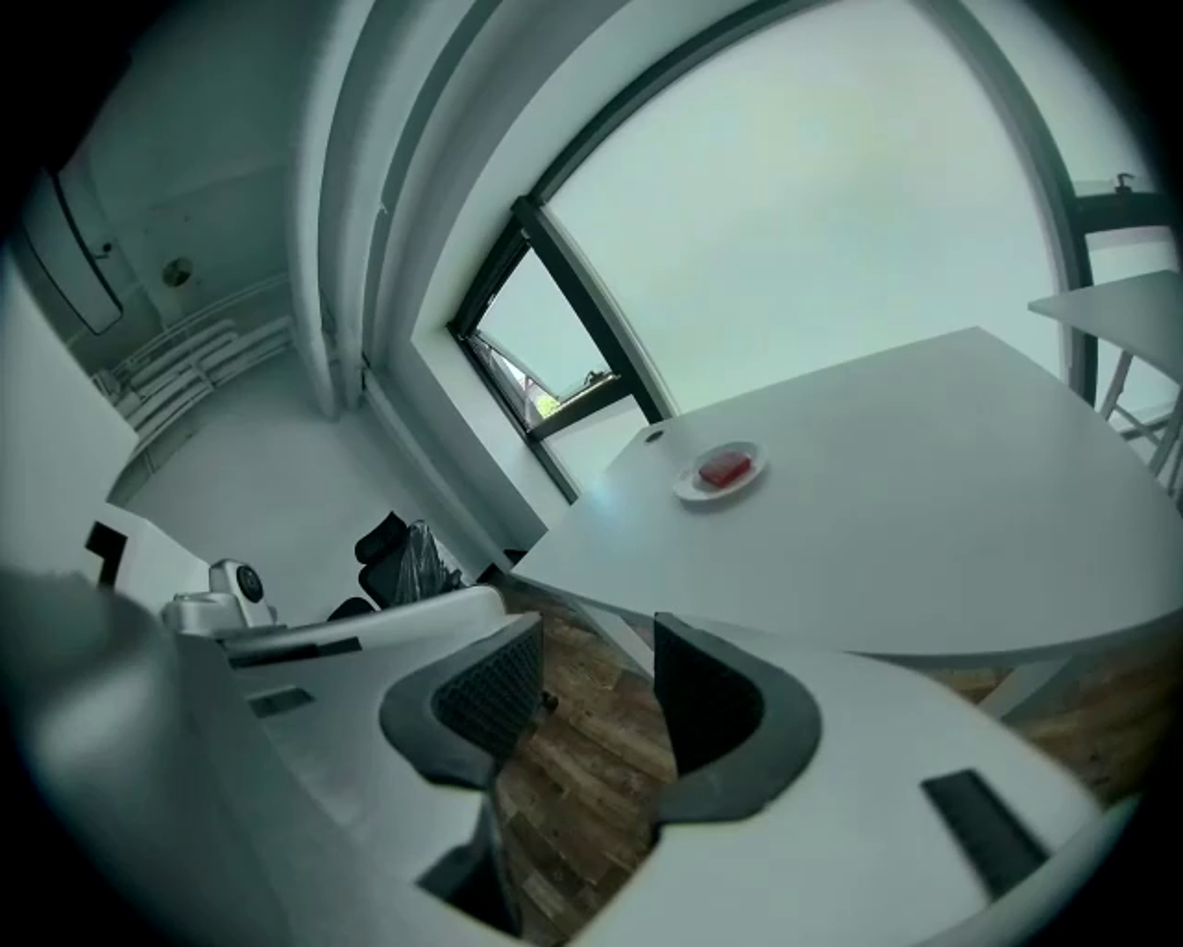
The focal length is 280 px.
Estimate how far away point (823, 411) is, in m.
0.375
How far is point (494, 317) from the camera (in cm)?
144.2
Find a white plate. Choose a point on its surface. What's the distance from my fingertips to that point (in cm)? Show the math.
Where the fingertips would meet: at (574, 604), depth ≈ 10.7 cm
White plate: at (692, 489), depth ≈ 41.7 cm
Forward = object depth - fingertip depth = 41.7 - 10.7 = 31.0 cm
Right of the fingertips ≈ 16.2 cm
Down from the fingertips ≈ -2.9 cm
Total distance = √(forward² + right² + down²) = √(31.0² + 16.2² + (-2.9)²) = 35.1 cm
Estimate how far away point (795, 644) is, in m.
0.167
